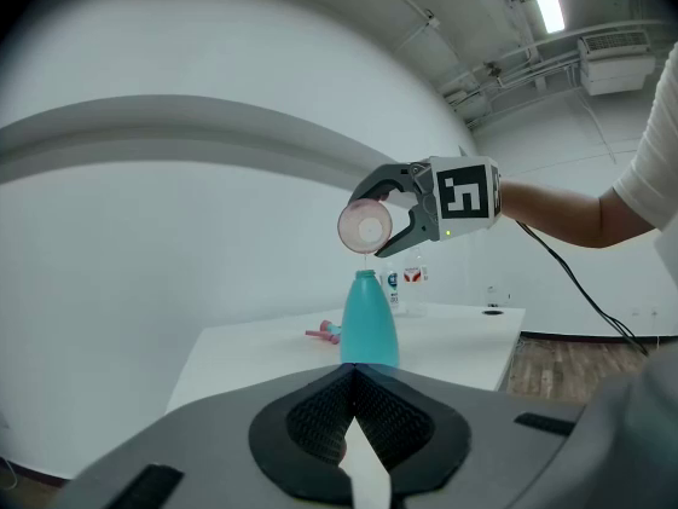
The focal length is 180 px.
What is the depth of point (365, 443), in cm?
11.8
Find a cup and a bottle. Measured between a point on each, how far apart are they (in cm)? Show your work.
Cup: at (363, 225), depth ≈ 25.9 cm
Bottle: at (368, 320), depth ≈ 21.9 cm
Offset in the image plane ≈ 12.8 cm
Depth offset = 25.9 − 21.9 = 4.0 cm
Total distance = √(offset in the image plane² + depth offset²) = √(12.8² + 4.0²) = 13.4 cm
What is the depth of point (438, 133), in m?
1.20
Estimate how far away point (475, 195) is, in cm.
15.1
